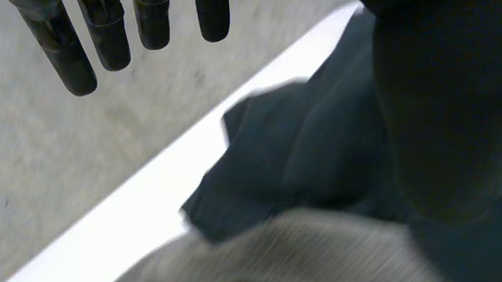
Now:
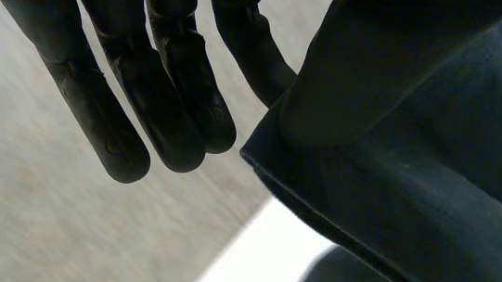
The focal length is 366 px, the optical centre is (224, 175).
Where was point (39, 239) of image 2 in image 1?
out of view
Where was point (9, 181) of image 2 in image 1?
out of view
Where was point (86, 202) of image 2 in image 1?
out of view
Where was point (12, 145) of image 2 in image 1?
out of view
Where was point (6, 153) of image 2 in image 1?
out of view
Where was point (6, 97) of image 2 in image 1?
out of view
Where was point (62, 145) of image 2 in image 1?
out of view
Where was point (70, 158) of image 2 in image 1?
out of view
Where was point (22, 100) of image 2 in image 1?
out of view
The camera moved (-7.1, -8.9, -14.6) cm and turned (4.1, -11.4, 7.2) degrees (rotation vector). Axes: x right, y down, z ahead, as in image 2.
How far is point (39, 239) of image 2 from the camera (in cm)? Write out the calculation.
Match in image 1: out of view, so can't triangulate
Depth by eye ≈ 69.3 cm
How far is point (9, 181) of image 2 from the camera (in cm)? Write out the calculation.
Match in image 1: out of view, so can't triangulate
Depth by eye ≈ 66.7 cm
